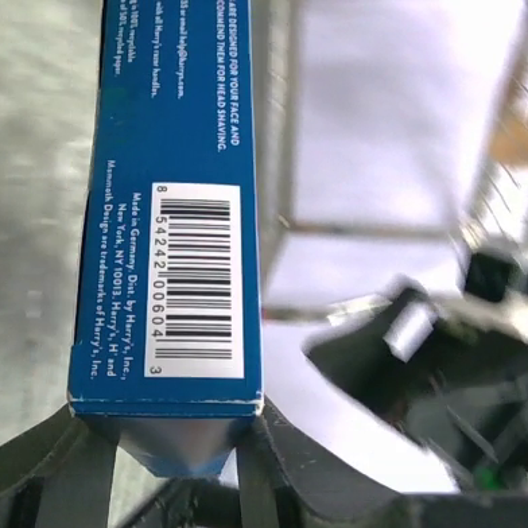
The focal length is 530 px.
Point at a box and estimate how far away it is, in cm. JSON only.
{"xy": [167, 344], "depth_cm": 9.4}
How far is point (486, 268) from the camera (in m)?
0.37
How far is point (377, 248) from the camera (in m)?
0.87
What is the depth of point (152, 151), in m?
0.11
